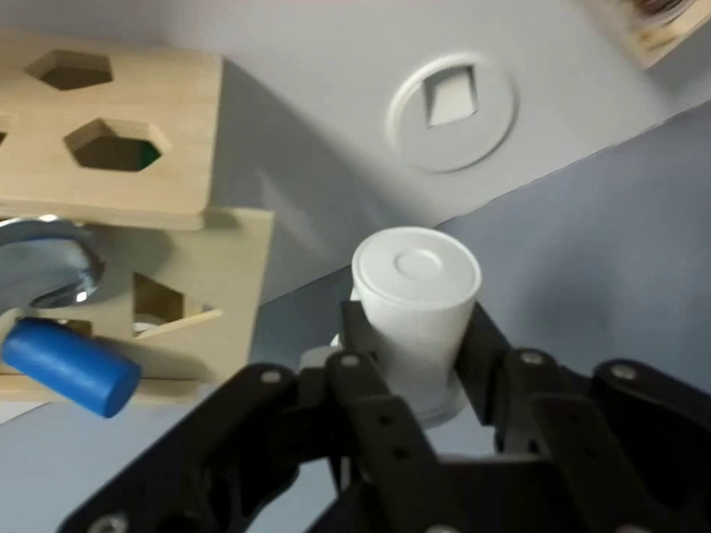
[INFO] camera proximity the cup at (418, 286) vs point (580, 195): the cup at (418, 286)
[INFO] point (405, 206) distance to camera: 41.9cm
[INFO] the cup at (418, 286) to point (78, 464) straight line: 49.2cm
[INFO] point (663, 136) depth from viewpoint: 38.6cm
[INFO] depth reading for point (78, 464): 50.3cm
